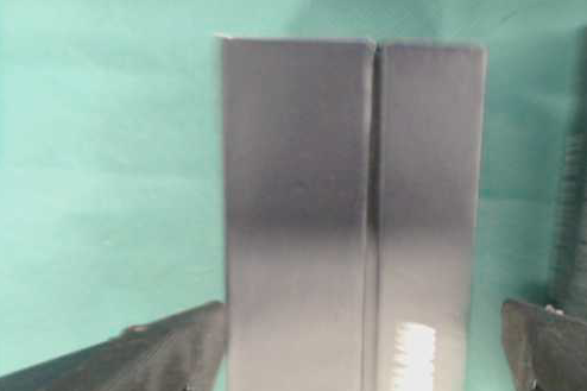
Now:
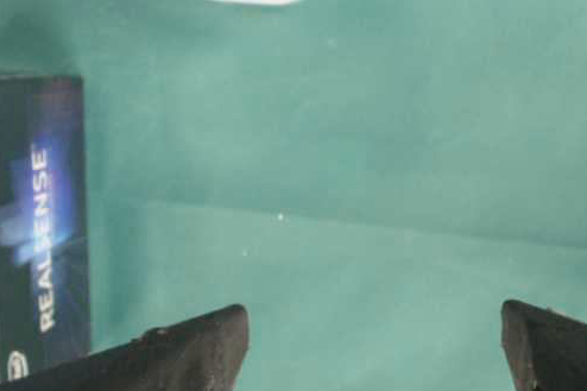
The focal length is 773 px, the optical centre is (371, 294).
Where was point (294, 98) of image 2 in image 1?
out of view
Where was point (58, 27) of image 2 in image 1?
out of view
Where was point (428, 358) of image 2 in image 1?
out of view
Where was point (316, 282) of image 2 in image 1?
out of view
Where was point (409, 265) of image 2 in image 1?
out of view
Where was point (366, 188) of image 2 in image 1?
out of view
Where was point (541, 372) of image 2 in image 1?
on the gripper
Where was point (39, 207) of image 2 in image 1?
out of view
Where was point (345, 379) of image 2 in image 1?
out of view
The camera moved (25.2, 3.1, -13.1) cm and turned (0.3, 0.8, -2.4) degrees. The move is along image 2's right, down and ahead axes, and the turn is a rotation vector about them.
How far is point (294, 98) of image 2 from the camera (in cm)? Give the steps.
Same point in image 1: out of view, so can't triangulate
Depth ≈ 36.2 cm
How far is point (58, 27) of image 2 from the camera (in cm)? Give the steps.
Same point in image 1: out of view, so can't triangulate
Depth ≈ 36.3 cm
